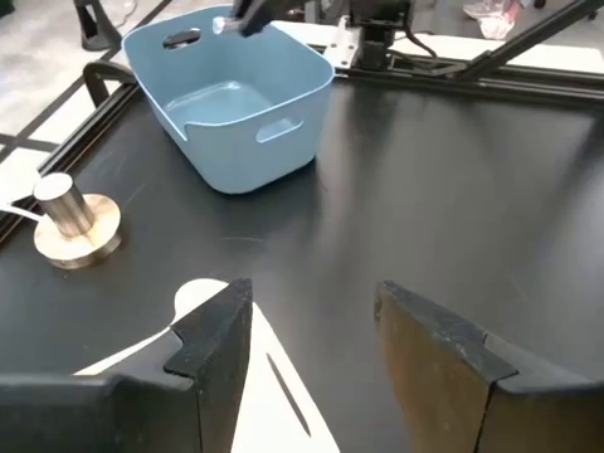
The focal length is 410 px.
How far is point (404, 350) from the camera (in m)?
0.086
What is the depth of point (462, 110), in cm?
65.0
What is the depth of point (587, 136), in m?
0.595
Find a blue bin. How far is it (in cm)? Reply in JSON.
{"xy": [235, 87], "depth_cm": 69.0}
